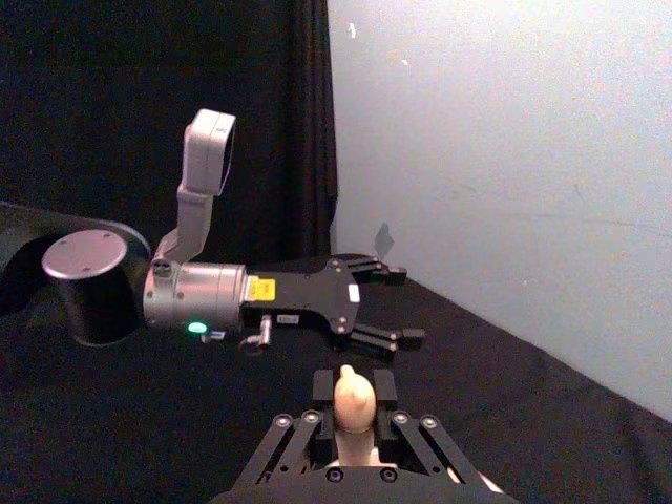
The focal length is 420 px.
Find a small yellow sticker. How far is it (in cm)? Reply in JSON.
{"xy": [263, 288], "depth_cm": 34.8}
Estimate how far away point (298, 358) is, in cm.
49.9
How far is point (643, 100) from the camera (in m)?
0.390
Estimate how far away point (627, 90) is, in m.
0.401
